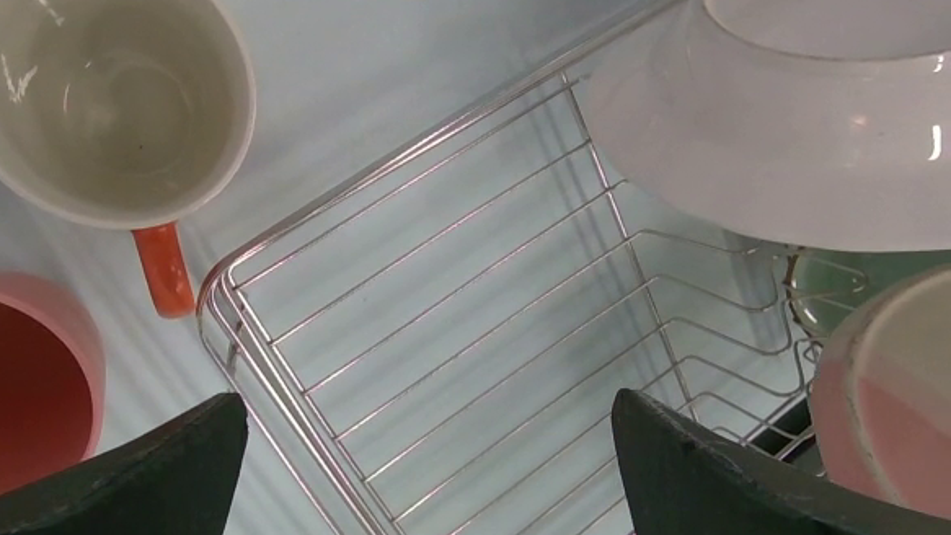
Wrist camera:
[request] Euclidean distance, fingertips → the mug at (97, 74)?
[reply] 21.7 centimeters
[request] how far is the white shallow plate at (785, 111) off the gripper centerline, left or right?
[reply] 12.3 centimeters to the right
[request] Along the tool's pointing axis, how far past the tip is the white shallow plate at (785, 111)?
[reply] 11.5 centimeters
